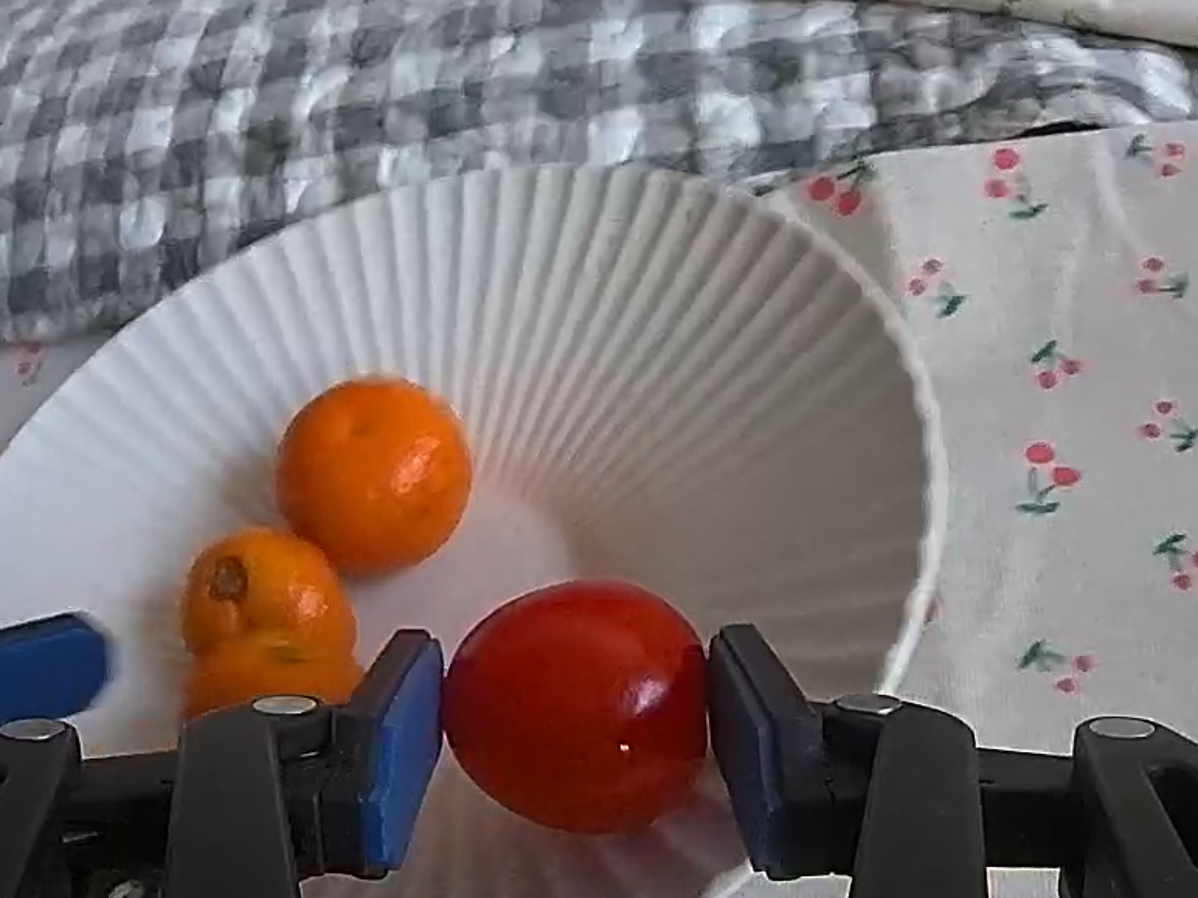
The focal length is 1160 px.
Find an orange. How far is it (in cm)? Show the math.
Position in the image: (371, 476)
Opposite edges: (302, 408), (448, 536)
Apparent span = sqrt((448 - 302)^2 + (536 - 408)^2) = 194 px
Physical span ≈ 4.1 cm
Distance = focal length * physical span / apparent span = 1160 * 4.1 / 194 = 24.5 cm
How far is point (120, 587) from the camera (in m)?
0.250
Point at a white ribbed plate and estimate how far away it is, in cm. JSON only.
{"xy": [699, 413], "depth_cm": 23.9}
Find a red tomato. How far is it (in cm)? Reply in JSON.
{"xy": [578, 686], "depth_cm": 12.6}
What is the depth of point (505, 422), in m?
0.269
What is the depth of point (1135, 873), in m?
0.065
